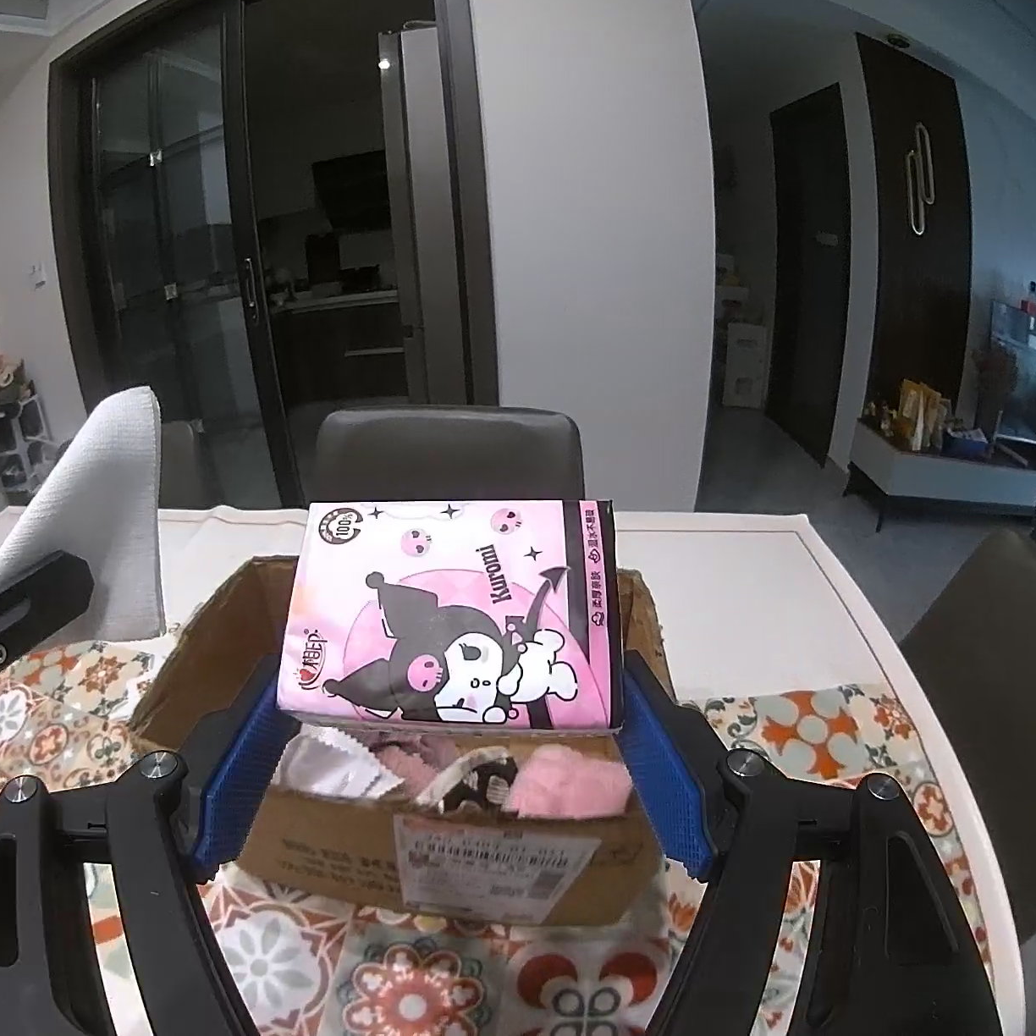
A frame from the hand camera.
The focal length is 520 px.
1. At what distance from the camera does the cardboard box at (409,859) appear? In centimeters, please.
18.0 cm
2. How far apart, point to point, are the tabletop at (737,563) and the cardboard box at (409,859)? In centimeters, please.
46.7 cm
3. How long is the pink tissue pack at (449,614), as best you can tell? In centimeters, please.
6.6 cm
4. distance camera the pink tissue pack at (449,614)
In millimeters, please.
99 mm
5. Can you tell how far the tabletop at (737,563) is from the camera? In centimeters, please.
50.1 cm
